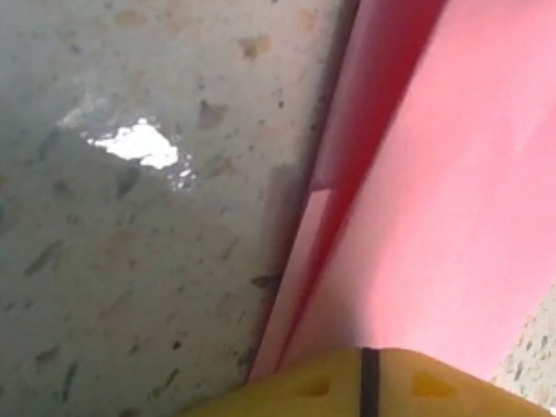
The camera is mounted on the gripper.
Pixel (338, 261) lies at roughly 8cm from the camera.
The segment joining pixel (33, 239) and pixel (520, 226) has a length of 8cm.
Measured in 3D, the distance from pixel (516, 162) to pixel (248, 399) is 5cm.
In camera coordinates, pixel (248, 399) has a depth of 8cm.
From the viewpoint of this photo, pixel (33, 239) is 6cm away.
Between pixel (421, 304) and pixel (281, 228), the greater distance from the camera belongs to pixel (421, 304).
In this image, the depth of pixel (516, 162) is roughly 10cm.
